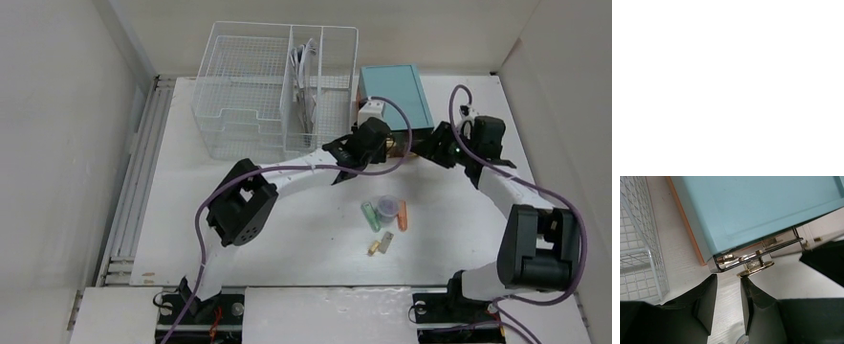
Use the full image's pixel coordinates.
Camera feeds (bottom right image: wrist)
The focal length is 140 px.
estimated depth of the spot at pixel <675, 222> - 23 centimeters
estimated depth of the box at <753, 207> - 11 centimeters
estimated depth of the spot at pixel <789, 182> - 12 centimeters
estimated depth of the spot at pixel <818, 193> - 13 centimeters
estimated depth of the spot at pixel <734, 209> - 10 centimeters
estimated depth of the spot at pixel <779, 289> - 27 centimeters
